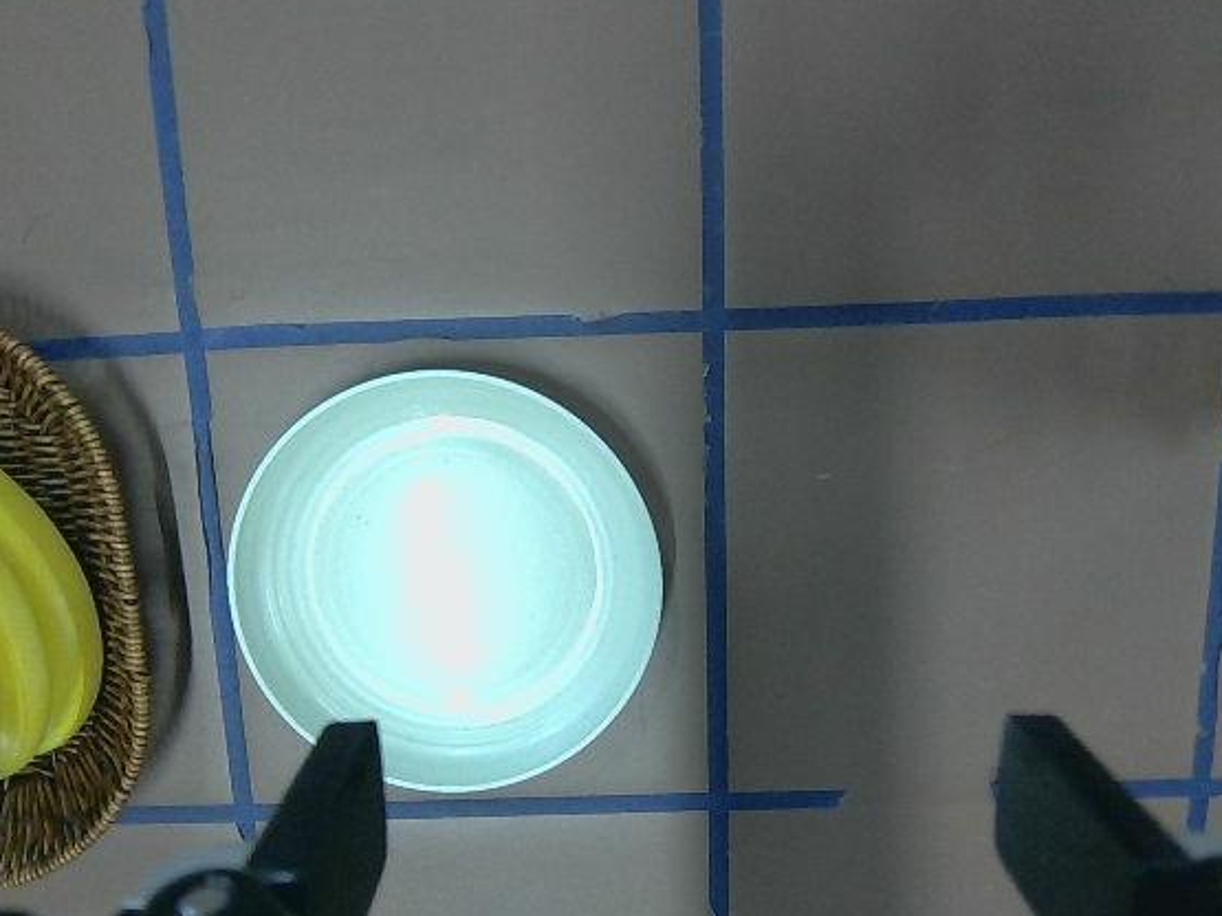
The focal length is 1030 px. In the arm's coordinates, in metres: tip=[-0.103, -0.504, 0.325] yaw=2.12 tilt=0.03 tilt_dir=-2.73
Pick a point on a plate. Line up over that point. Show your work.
Plate: pixel (448, 580)
Going straight down, the gripper lands at: (652, 461)
Offset right in the picture ≈ -0.097 m
Offset up in the picture ≈ -0.055 m
Picture right, in the arm's axes = (cos(yaw), sin(yaw)) = (cos(2.12), sin(2.12)) = (-0.522, 0.853)
Picture up, in the arm's axes = (-sin(yaw), cos(yaw)) = (-0.853, -0.522)
Move = offset right · picture right + offset up · picture up = -0.097 · (-0.522, 0.853) + (-0.055) · (-0.853, -0.522) = (0.098, -0.054) m
Target = tip + move = (-0.103, -0.504) + (0.098, -0.054) = (-0.005, -0.558) m
Length of the move = √(0.098² + (-0.054)²) = 0.112 m
Lined up before the move (within 0.02 m)? 0.112 ≥ 0.02, so no
